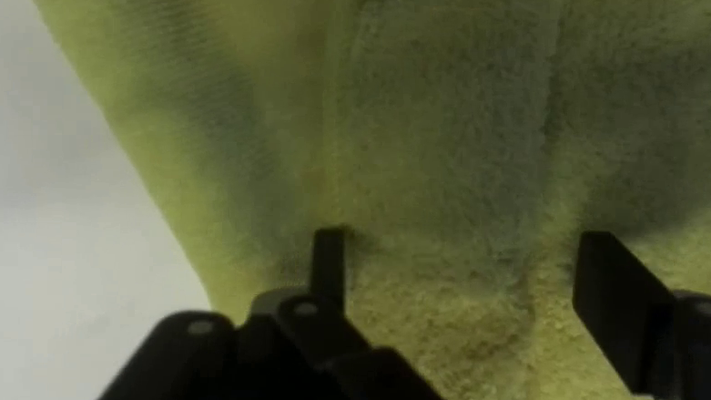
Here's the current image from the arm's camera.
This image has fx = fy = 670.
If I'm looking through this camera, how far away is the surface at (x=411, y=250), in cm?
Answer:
Estimated at 16.4 centimetres.
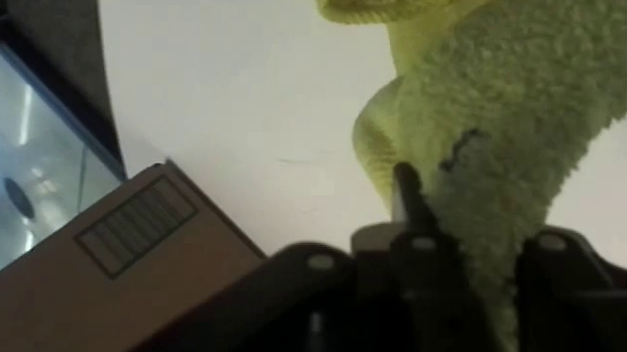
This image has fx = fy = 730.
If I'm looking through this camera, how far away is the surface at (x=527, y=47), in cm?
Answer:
Estimated at 14.2 centimetres.
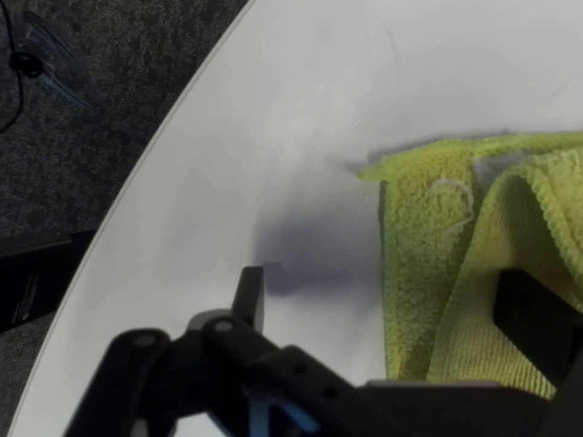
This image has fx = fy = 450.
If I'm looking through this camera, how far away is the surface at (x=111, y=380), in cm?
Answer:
Estimated at 9.3 centimetres.
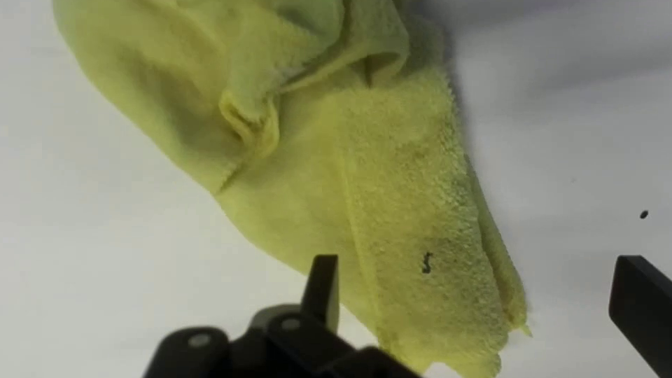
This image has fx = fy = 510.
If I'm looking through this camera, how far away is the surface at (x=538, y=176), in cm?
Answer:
Estimated at 23.3 centimetres.
